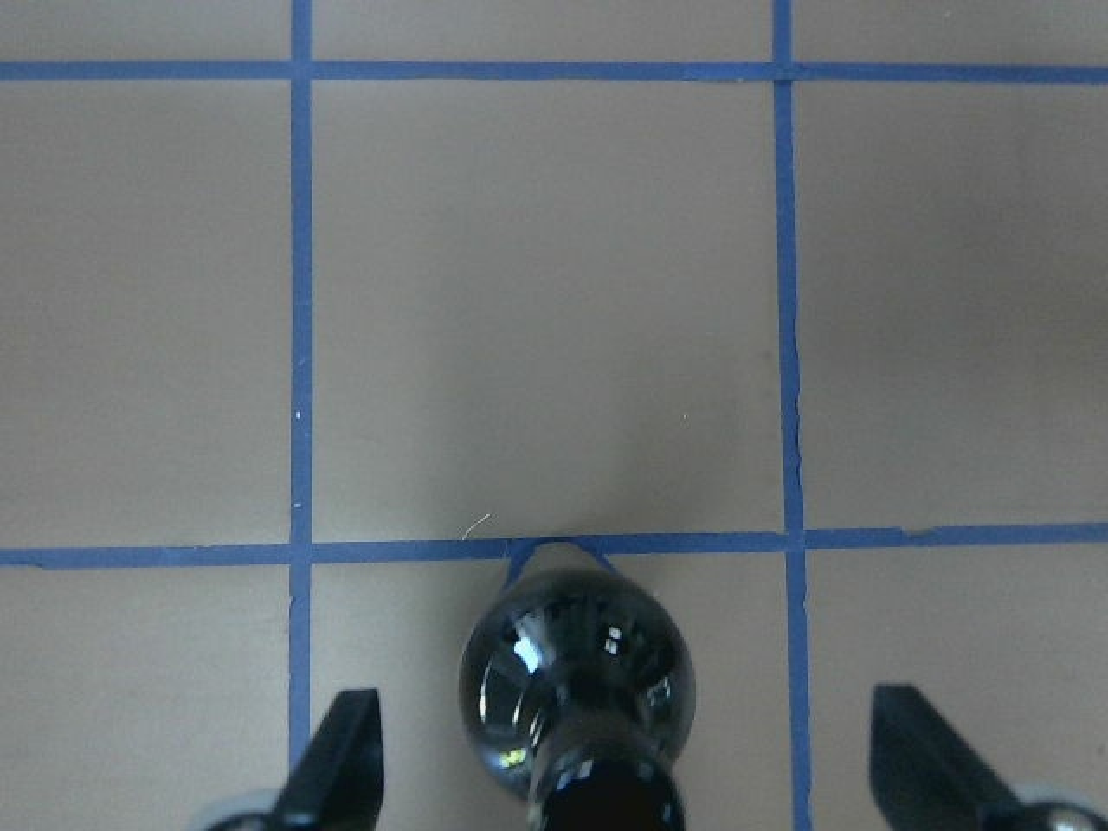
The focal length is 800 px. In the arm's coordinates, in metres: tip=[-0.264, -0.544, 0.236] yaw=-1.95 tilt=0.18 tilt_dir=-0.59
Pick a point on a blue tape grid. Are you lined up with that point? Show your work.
Blue tape grid: pixel (302, 70)
Going straight down, the gripper lands at: (593, 637)
Gap right in the image ≈ -0.132 m
Gap up in the image ≈ 0.252 m
Image right, in the arm's axes = (cos(yaw), sin(yaw)) = (cos(-1.95), sin(-1.95)) = (-0.370, -0.929)
Image up, in the arm's axes = (-sin(yaw), cos(yaw)) = (0.929, -0.370)
Move = gap right × image right + gap up × image up = -0.132 × (-0.370, -0.929) + 0.252 × (0.929, -0.370) = (0.283, 0.029) m
New position = tip + move = (-0.264, -0.544) + (0.283, 0.029) = (0.019, -0.515) m
Length of the move = √(0.283² + 0.029²) = 0.284 m
Lined up (within 0.02 m)? 0.284 ≥ 0.02, so no
